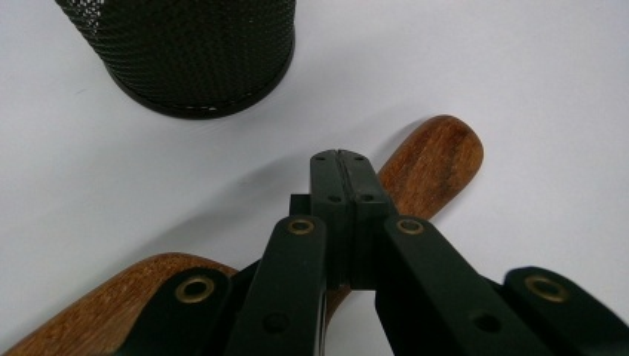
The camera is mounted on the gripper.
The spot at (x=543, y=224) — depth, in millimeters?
Approx. 141 millimeters.
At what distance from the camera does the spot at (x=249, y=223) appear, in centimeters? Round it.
Approx. 13 centimeters.
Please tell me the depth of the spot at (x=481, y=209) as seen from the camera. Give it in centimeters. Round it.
Approx. 14 centimeters.
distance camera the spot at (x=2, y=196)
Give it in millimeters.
Approx. 117 millimeters.
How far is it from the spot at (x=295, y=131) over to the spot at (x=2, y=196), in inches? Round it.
Approx. 4 inches.
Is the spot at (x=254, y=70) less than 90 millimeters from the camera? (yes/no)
No.
